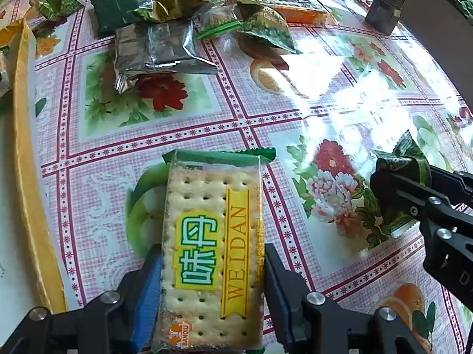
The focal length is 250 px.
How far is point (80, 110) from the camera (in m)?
0.16
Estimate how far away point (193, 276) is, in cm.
10.1
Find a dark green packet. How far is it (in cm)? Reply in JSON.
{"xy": [262, 23], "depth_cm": 17.4}
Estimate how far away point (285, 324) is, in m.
0.07
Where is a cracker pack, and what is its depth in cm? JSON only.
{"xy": [212, 240], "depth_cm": 10.7}
